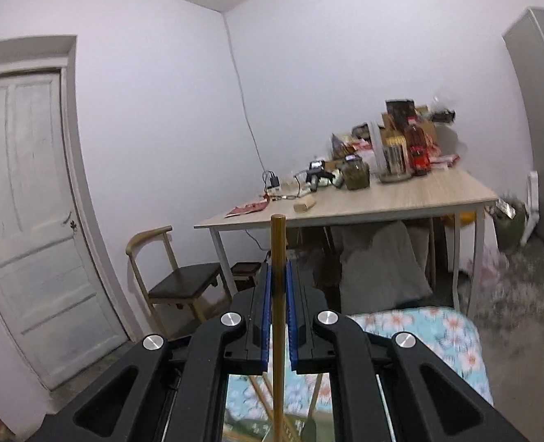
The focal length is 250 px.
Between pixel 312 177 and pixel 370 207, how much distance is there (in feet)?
2.011

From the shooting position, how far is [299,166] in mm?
2256

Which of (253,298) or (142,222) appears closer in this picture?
(253,298)

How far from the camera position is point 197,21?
1.835 meters

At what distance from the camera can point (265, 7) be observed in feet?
6.222

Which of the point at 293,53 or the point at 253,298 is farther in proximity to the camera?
the point at 293,53

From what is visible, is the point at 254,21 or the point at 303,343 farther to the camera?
the point at 254,21

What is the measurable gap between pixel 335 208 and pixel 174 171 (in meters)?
1.220

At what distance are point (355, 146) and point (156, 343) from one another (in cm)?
167.1

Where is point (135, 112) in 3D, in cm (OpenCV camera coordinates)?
(-89.9, -69.1, 136.0)

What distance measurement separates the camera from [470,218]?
1.245 metres

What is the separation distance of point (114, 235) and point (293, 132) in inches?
66.93

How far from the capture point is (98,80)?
3.609 feet

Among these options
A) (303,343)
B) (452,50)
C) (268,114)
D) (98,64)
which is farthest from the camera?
(268,114)

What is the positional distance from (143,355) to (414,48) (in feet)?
7.409

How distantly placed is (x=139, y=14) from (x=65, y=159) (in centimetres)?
127.0

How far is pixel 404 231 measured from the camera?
126.0cm

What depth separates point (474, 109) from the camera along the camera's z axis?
4.373 feet

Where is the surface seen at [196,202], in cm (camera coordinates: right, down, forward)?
(-55.4, -13.1, 179.4)

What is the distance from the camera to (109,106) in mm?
1193

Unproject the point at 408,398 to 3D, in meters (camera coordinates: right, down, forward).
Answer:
(0.036, 0.048, 0.047)

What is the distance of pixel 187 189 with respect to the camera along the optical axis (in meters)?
1.728

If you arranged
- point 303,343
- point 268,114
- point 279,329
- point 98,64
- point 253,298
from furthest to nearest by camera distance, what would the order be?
point 268,114 → point 98,64 → point 279,329 → point 253,298 → point 303,343
